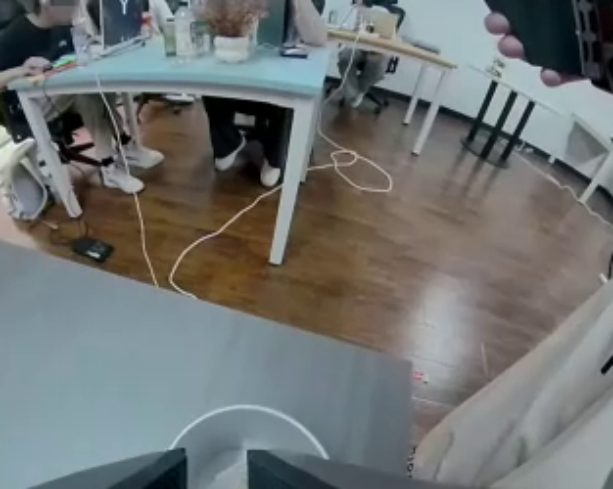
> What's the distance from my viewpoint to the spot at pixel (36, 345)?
Around 17.3 cm
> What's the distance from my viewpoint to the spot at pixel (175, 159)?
Around 176.4 cm
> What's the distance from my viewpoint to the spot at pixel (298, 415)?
Around 19.8 cm
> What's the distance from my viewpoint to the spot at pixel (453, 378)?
Around 115.2 cm
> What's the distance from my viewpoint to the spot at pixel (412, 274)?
Around 149.7 cm
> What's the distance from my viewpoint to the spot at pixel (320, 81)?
Around 84.1 cm
